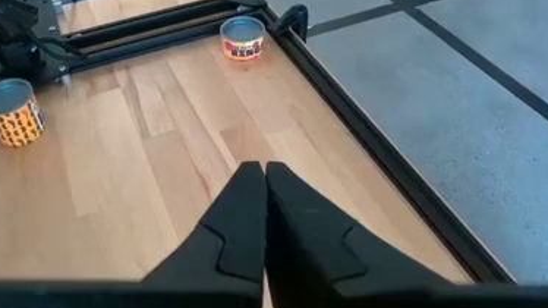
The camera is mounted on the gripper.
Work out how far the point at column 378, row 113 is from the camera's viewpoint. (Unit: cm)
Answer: 184.3
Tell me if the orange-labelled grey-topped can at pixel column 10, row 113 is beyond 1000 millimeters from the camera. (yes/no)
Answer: No.
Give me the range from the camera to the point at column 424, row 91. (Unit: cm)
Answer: 193.6
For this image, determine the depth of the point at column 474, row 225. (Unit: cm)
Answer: 153.8
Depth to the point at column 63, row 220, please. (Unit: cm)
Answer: 49.9
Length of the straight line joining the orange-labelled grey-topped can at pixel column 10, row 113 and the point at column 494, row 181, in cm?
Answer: 152.7
